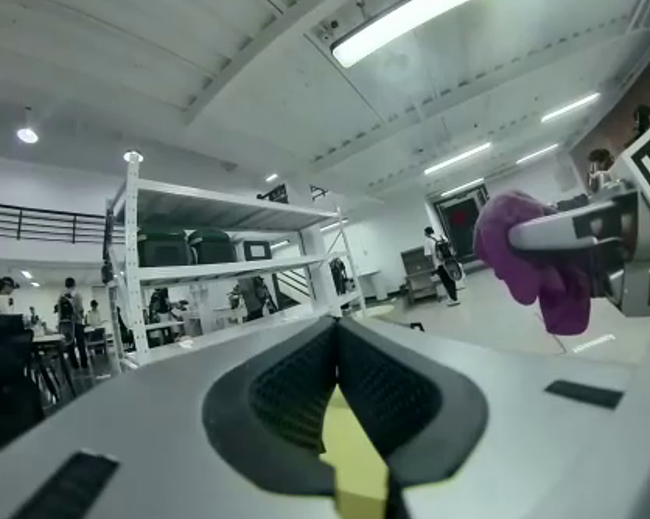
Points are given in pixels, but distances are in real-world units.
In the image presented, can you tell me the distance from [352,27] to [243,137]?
5.008 ft

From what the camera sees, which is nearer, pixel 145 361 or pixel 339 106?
pixel 145 361

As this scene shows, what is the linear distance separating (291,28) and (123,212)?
148.6 cm

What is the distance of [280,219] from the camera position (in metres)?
2.050

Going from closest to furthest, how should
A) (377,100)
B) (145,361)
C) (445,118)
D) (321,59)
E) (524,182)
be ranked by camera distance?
(145,361) < (321,59) < (377,100) < (445,118) < (524,182)

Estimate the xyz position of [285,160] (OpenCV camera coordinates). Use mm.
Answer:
(-502, -1214, 2707)

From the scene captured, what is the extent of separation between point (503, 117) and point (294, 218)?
12.527ft

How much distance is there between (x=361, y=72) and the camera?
162.0 cm

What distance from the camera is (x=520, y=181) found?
4693 millimetres

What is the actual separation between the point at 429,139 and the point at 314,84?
234.4 centimetres

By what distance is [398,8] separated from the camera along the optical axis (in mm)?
783

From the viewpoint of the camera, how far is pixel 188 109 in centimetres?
155.0

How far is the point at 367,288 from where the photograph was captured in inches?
229.53

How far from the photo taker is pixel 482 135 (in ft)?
11.236

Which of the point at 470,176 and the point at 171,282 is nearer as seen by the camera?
the point at 171,282

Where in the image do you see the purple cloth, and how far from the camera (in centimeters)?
(529, 264), 18.5 centimeters

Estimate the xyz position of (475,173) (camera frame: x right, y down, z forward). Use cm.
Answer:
(371.0, -196.6, 488.7)

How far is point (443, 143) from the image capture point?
11.321ft
